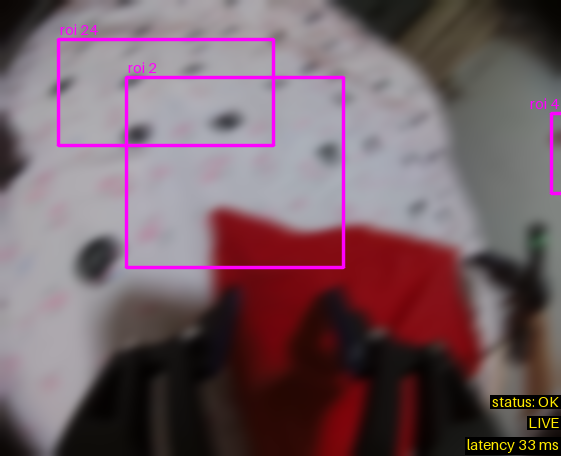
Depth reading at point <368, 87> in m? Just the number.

0.427

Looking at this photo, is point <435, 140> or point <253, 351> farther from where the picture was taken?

point <435, 140>

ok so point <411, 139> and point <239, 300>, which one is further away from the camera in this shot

point <411, 139>

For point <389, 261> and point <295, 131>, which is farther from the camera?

point <295, 131>

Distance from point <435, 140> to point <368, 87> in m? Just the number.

0.281

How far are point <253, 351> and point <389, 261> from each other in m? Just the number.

0.137

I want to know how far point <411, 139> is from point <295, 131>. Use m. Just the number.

0.385

